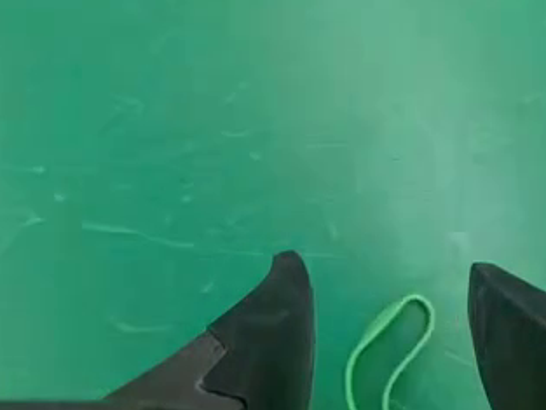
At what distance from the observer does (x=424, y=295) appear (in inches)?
6.67

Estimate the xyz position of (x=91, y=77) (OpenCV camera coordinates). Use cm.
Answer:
(-6.1, -4.3, 19.9)

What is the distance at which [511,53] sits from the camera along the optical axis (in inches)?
7.01

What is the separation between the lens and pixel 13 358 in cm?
18.6

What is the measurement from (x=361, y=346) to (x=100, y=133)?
110 millimetres

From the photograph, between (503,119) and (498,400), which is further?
(503,119)

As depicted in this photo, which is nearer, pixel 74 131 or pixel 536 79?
pixel 536 79

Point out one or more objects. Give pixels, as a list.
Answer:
- green band (381, 327)

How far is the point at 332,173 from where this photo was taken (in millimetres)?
180

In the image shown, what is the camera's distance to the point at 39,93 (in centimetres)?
20.1

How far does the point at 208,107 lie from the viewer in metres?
0.191

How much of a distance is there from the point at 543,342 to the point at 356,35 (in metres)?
0.138

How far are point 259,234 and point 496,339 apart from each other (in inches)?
4.04

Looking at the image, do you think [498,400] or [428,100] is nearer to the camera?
[498,400]

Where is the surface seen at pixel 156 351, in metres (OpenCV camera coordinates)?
(-0.035, 0.045, 0.179)

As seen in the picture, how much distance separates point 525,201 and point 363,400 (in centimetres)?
7.8

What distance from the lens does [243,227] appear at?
18.2 cm

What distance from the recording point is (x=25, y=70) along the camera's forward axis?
0.203 metres
